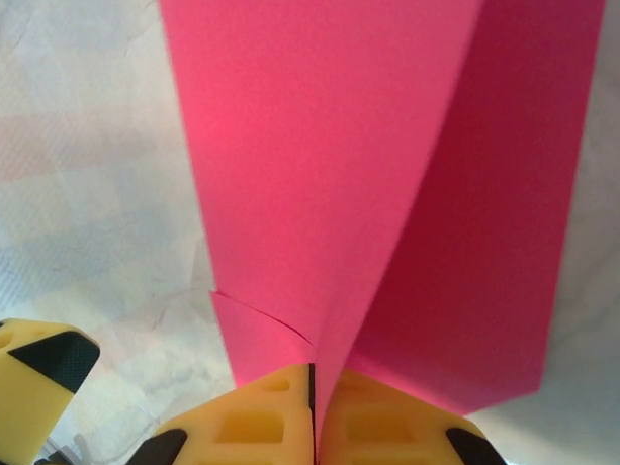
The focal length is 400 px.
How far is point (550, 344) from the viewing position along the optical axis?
0.076 m

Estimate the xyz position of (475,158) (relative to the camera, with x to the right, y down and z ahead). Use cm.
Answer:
(3.0, -1.3, 7.1)

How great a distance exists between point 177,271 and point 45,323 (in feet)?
0.175

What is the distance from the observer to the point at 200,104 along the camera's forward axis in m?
0.114

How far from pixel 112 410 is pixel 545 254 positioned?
28.3cm

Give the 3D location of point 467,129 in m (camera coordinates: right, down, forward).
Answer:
(0.028, -0.018, 0.070)

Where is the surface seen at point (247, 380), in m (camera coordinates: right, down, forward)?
(-0.023, 0.054, 0.143)

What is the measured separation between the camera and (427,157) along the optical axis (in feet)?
0.250

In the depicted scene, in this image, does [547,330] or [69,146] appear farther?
[69,146]

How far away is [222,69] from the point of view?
0.104 m

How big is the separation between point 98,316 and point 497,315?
0.213m

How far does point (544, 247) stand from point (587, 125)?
0.021 m

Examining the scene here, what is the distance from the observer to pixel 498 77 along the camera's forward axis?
65 millimetres

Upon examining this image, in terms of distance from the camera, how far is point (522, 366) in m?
0.079

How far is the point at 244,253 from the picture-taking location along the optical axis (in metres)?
0.122

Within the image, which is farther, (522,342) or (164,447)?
(522,342)

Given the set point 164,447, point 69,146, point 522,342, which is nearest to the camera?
point 164,447

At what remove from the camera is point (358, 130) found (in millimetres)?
85

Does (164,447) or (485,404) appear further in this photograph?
(485,404)

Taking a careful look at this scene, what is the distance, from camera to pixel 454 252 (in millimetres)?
79

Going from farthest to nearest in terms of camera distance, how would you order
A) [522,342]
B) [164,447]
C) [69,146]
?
[69,146], [522,342], [164,447]

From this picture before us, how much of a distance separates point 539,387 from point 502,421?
0.013 meters

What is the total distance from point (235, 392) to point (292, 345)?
49 millimetres
